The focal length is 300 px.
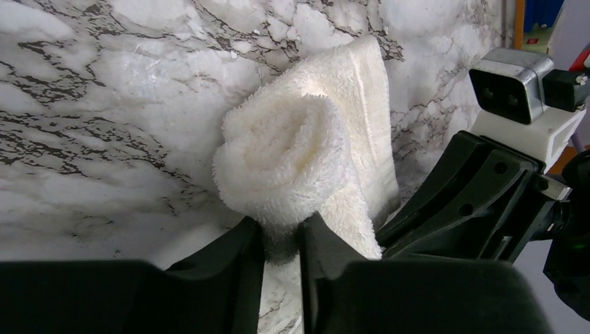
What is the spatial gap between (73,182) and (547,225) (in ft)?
0.941

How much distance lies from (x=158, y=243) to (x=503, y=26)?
1.679 ft

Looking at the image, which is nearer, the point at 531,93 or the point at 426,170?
the point at 531,93

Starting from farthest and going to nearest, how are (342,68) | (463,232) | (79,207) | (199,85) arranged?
(463,232)
(342,68)
(199,85)
(79,207)

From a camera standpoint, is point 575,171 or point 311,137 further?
point 575,171

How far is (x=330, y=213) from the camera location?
0.148m

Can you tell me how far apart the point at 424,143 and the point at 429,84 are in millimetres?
59

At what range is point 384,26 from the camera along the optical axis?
22.0 centimetres

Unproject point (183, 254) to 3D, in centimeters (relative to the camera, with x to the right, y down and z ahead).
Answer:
(-5.5, 4.0, 14.3)

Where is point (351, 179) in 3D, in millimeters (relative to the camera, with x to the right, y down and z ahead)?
(26, 4, 150)

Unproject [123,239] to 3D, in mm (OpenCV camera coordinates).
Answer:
(-71, 28, 122)

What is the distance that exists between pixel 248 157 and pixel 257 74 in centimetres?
4.8

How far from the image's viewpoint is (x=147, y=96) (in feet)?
0.386

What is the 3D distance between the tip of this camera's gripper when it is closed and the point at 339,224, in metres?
0.030

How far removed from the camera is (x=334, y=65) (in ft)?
0.499

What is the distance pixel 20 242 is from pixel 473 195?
0.224m

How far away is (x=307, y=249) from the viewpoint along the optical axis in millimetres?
87

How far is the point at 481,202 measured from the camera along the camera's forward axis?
0.185 meters

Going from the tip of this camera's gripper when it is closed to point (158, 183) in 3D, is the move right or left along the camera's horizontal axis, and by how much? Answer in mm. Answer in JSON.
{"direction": "left", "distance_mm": 52}

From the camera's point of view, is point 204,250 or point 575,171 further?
point 575,171

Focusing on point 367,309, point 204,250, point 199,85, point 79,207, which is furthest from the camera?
point 199,85

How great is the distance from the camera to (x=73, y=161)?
105 mm

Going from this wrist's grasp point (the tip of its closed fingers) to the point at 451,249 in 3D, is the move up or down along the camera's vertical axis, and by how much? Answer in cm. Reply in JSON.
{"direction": "down", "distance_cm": 3.6}

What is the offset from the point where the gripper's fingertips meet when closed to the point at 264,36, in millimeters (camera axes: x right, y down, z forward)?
(-9, -85, 0)

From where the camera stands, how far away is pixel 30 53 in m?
0.092

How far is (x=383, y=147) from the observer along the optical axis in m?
0.196

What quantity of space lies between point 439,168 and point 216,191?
15.8cm
